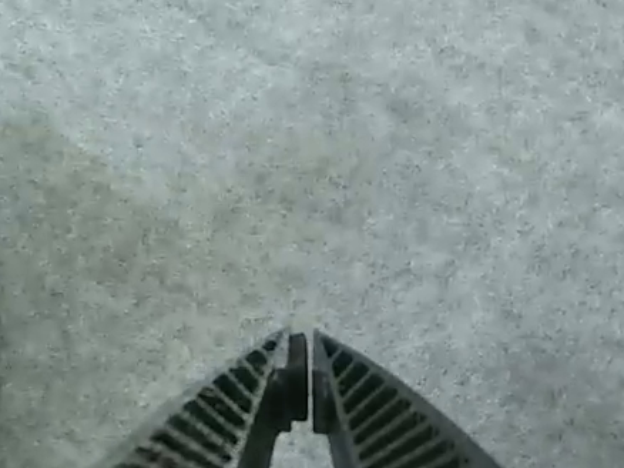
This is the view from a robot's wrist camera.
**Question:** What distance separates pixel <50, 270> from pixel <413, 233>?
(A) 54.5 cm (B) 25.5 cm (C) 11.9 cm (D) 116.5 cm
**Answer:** (C)

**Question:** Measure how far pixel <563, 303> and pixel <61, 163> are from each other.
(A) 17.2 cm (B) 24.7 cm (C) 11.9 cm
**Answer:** (A)

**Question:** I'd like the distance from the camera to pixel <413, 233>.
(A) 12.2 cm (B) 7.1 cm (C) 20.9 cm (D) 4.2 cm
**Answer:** (C)

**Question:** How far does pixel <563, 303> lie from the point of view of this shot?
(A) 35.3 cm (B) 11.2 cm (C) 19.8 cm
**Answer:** (C)

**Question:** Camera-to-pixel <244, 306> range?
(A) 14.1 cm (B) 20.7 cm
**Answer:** (B)

